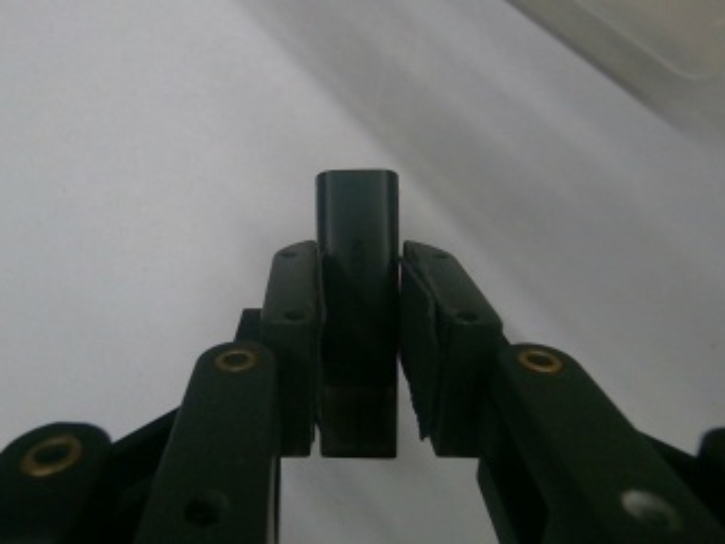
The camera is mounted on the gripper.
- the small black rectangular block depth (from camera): 3.5 inches.
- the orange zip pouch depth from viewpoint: Not in frame.
